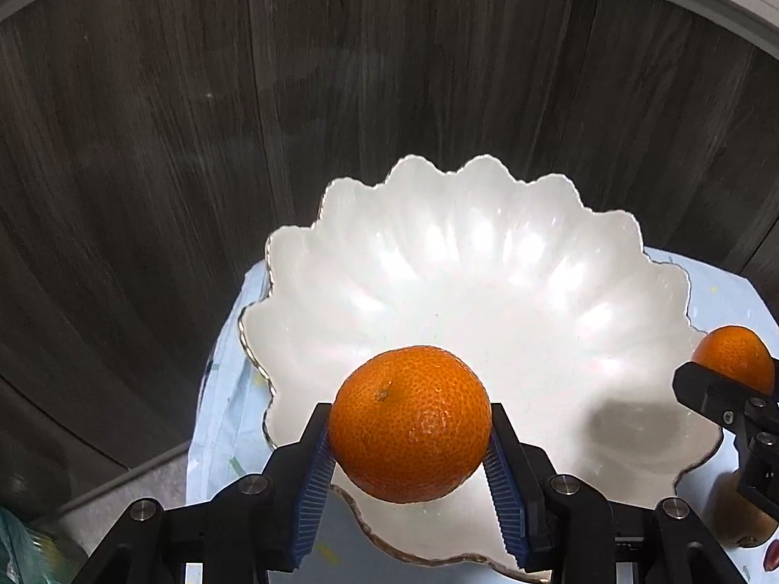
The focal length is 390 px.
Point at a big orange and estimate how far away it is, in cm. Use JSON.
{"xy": [411, 418], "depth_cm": 8.9}
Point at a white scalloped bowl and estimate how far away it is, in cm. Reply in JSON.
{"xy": [487, 266], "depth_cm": 29.1}
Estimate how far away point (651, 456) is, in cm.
18.0
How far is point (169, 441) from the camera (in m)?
0.524
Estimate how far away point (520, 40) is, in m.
0.391
